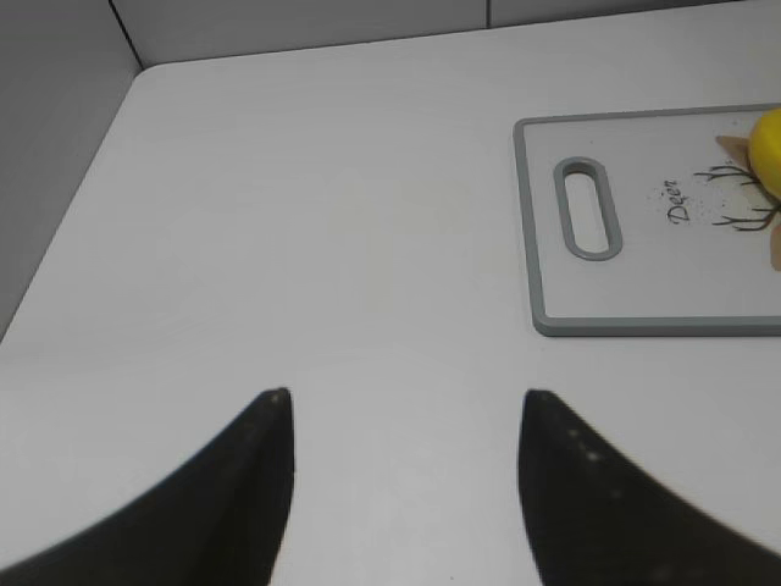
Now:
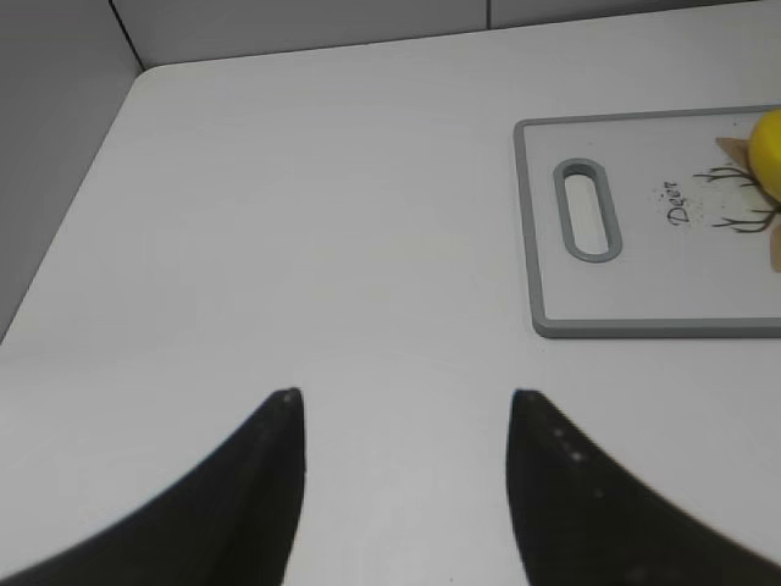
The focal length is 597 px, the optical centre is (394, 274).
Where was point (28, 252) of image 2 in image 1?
[27, 251]
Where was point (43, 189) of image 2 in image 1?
[42, 189]
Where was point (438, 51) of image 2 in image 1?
[438, 50]
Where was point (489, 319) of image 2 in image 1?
[490, 318]
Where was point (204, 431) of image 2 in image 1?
[204, 430]
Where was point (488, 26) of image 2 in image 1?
[488, 25]
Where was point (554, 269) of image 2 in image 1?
[555, 267]
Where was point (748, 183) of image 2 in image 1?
[748, 182]
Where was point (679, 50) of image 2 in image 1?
[678, 49]
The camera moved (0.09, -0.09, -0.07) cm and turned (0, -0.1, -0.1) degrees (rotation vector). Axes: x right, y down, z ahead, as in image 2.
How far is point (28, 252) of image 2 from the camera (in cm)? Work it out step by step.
Same point in image 1: (27, 251)
Lens distortion: small
Corrected for the turn = (27, 251) rotated by (0, 0.1, 0.1) degrees = (28, 250)
Parallax in y = 250 - 252 = -2 px, too small to triangulate
Estimated depth: about 48.8 cm
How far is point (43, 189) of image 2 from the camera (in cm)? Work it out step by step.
Same point in image 1: (42, 189)
Lens distortion: small
Corrected for the turn = (42, 189) rotated by (0, 0.1, 0.1) degrees = (44, 188)
Parallax in x = 44 - 43 = 1 px, too small to triangulate
Estimated depth: about 51.0 cm
